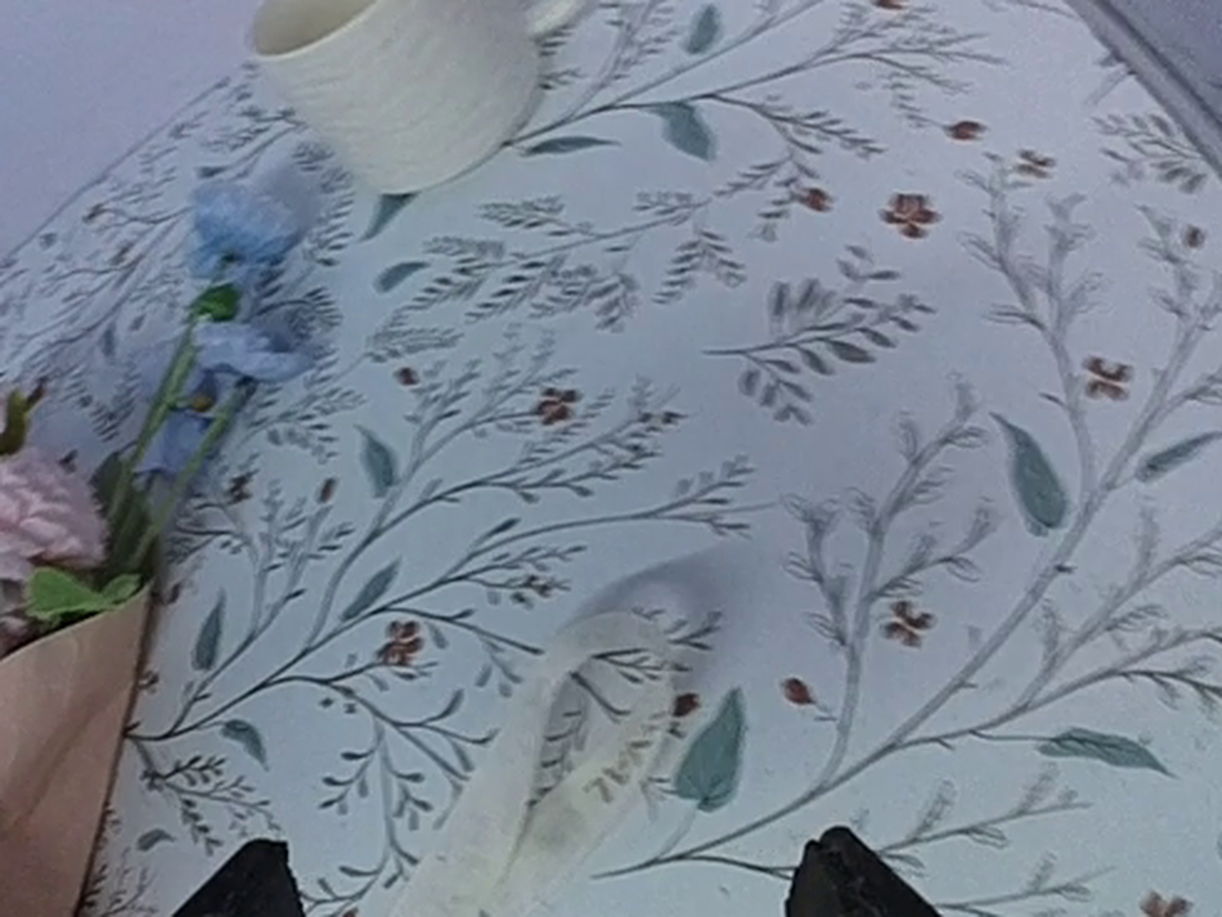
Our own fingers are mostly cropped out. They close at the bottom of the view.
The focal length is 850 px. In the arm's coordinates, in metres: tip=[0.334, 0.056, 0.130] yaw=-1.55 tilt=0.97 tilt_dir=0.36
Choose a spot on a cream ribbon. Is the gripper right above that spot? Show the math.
Cream ribbon: at (512, 843)
Going straight down, the gripper lands at: (763, 839)
Error right in the image: about -0.071 m
Error up in the image: about 0.002 m
Image right, in the arm's axes = (cos(yaw), sin(yaw)) = (cos(-1.55), sin(-1.55)) = (0.021, -1.000)
Image up, in the arm's axes = (-sin(yaw), cos(yaw)) = (1.000, 0.021)
Move = error right * image right + error up * image up = -0.071 * (0.021, -1.000) + 0.002 * (1.000, 0.021) = (0.001, 0.071) m
New position = tip + move = (0.334, 0.056) + (0.001, 0.071) = (0.335, 0.127) m
Distance to move = sqrt(0.001^2 + 0.071^2) = 0.071 m
Lined up (within 0.02 m)? 0.071 >= 0.02, so no
